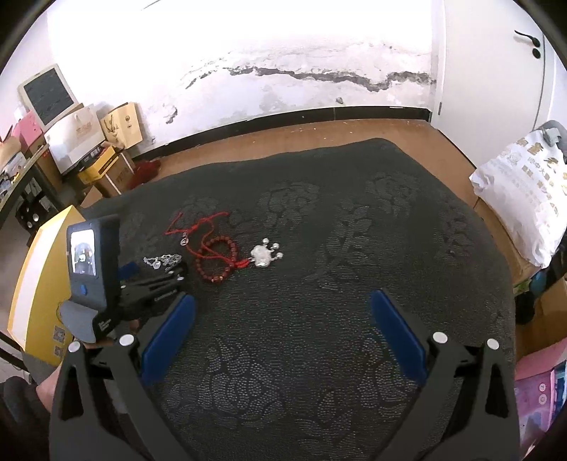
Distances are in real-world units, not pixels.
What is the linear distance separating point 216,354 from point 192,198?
268 millimetres

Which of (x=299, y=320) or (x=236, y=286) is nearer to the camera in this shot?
(x=299, y=320)

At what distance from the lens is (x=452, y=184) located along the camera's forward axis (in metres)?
0.88

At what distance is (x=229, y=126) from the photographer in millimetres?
1404

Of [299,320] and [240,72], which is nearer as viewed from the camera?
[299,320]

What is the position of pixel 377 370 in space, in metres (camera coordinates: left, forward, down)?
(-0.088, 0.162, 0.130)

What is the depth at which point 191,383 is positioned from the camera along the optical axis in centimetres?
17.6

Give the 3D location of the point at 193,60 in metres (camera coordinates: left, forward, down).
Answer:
(0.592, 0.981, -1.111)

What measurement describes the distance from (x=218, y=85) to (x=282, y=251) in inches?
55.47

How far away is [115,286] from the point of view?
0.15 metres

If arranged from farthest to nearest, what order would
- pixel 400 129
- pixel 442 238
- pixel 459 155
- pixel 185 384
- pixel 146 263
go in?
1. pixel 400 129
2. pixel 459 155
3. pixel 146 263
4. pixel 442 238
5. pixel 185 384

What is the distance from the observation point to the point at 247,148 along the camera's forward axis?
132.2 centimetres

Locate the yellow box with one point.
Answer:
[35,270]

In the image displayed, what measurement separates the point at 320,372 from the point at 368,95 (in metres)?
1.62

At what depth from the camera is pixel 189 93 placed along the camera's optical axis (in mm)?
1166

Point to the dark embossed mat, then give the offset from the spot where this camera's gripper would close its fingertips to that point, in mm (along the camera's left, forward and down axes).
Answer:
(354, 231), offset (-87, 137, -38)

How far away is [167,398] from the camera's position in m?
0.16

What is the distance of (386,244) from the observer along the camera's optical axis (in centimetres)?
24.7

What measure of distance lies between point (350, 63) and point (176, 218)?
1.43 m
